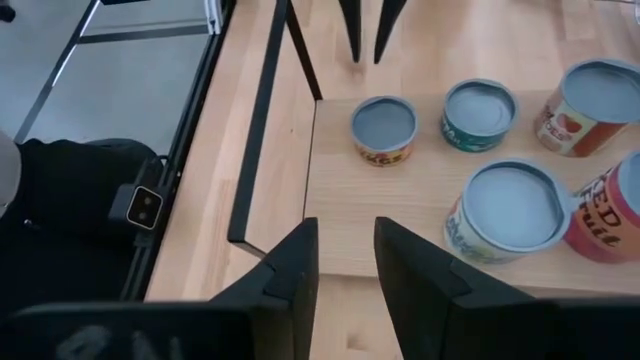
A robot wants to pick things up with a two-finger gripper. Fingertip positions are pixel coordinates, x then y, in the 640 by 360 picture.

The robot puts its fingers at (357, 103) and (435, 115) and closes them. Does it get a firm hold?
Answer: No

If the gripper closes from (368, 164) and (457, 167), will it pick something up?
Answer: No

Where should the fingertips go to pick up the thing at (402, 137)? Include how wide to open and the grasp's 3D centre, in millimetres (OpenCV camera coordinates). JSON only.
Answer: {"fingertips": [[342, 139], [425, 136]], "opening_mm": 84, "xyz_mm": [66, -45, 335]}

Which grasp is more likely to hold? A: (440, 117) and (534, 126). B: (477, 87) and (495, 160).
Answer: B

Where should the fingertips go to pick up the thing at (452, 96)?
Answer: [[431, 109], [520, 136]]

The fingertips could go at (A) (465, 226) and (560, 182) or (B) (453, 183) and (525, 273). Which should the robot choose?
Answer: B

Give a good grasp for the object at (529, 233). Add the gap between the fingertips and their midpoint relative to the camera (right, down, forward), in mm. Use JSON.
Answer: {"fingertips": [[452, 180], [553, 260]], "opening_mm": 87, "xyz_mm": [134, 27, 241]}

